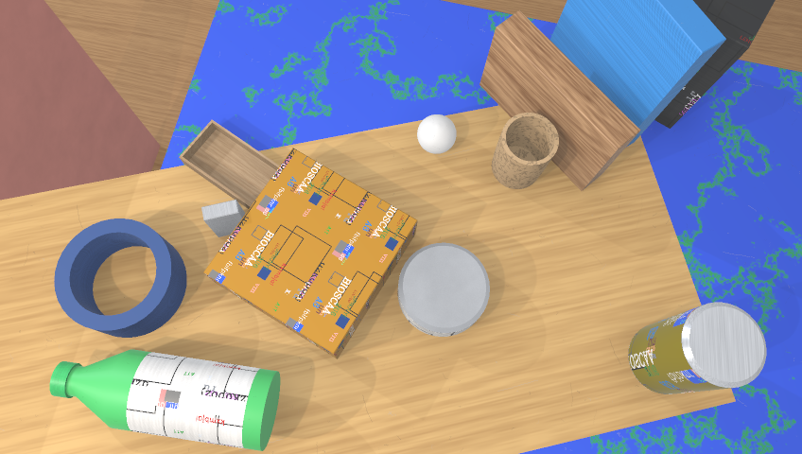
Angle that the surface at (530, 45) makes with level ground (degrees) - 0°
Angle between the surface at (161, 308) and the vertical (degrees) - 1°
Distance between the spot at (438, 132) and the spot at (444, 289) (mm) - 156 millimeters
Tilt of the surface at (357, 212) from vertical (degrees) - 90°
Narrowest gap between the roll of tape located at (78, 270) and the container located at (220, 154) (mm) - 72 millimeters
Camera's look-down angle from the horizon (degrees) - 73°
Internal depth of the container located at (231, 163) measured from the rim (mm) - 16 millimeters
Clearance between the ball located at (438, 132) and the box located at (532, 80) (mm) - 61 millimeters
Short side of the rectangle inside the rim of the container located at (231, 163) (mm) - 46 millimeters
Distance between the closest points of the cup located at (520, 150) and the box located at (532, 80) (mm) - 7 millimeters
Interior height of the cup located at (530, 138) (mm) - 65 millimeters
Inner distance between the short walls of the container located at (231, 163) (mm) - 88 millimeters
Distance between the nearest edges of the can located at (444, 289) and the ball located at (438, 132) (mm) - 98 millimeters
